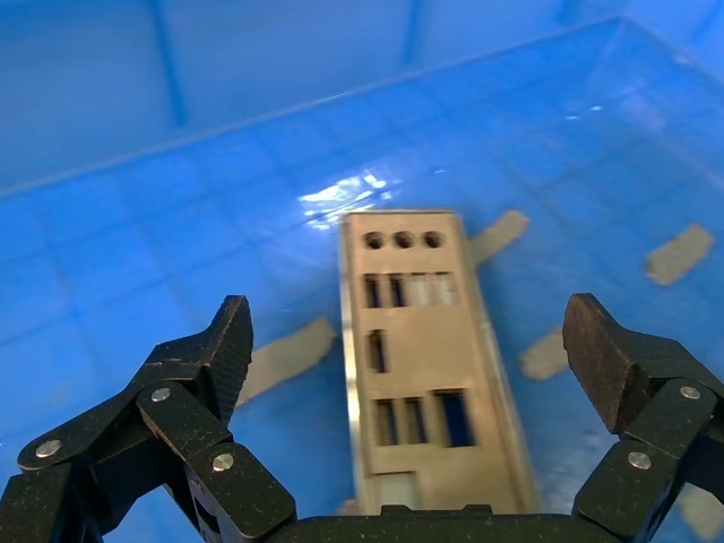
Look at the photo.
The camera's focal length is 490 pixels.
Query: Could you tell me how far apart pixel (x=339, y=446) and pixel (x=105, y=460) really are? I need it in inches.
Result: I get 4.1 inches.
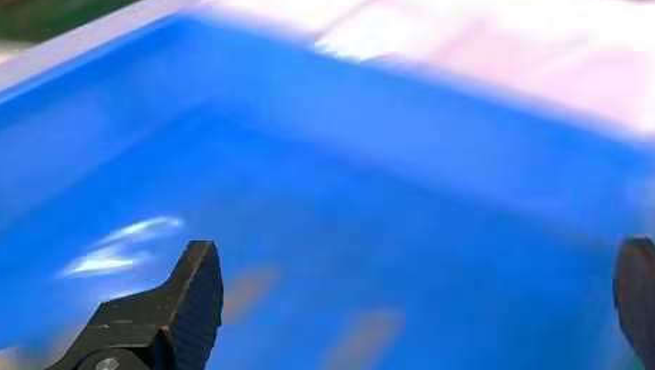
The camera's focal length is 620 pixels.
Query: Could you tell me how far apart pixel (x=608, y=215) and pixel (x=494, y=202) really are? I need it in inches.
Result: I get 2.7 inches.
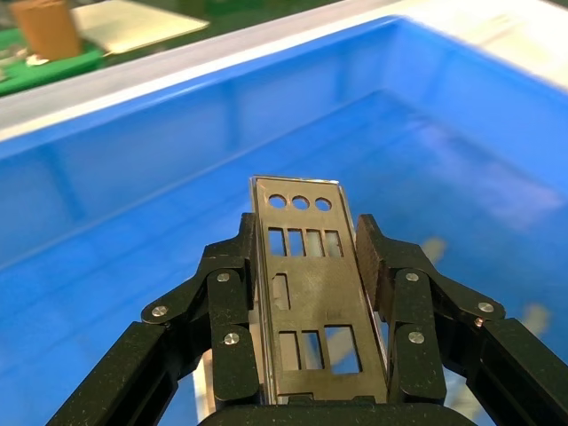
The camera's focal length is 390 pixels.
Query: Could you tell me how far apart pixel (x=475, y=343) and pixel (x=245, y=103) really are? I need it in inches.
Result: I get 9.3 inches.
